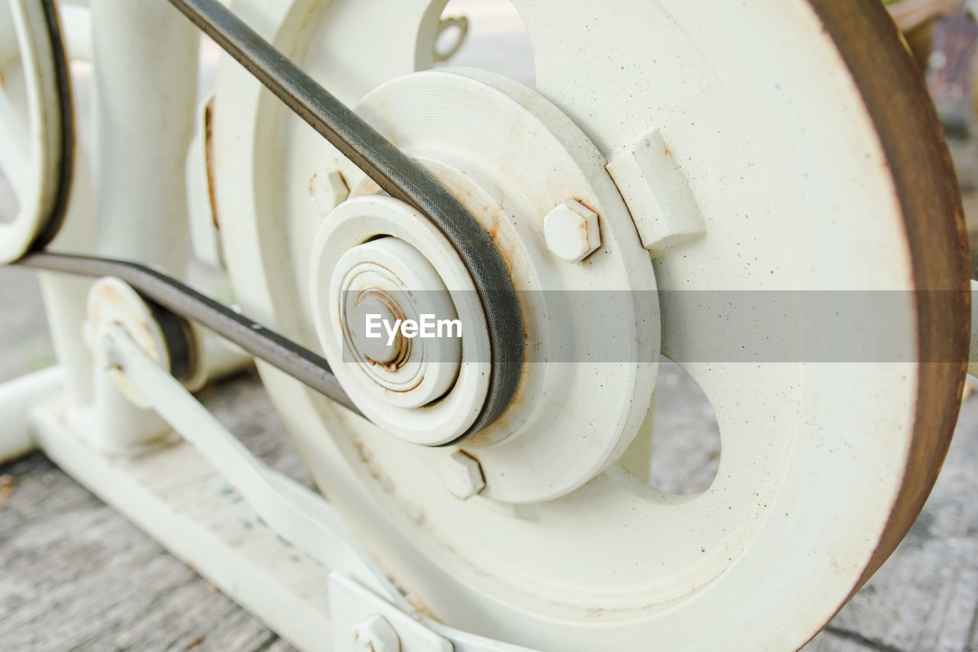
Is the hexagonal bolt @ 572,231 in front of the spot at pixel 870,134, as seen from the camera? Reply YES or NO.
NO
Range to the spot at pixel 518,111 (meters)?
~0.380 meters
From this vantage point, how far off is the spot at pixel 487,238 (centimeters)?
~39.2 centimeters
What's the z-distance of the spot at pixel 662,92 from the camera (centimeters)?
~36.4 centimeters
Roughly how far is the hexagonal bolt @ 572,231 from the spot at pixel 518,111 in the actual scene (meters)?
~0.048 meters
